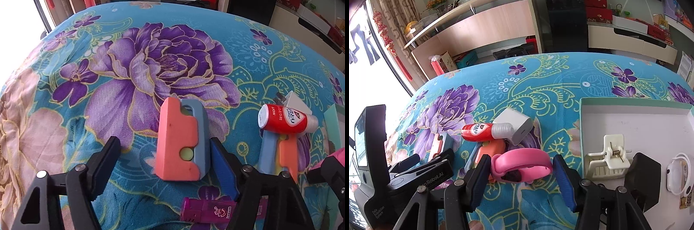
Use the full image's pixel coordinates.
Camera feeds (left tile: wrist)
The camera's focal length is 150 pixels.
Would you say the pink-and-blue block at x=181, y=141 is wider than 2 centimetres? Yep
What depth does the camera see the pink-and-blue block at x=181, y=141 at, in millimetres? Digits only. 103
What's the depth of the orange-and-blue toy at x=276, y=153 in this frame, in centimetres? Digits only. 9.5
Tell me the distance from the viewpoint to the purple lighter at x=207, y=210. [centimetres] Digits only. 7.9
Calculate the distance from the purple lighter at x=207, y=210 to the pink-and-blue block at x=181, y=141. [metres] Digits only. 0.057
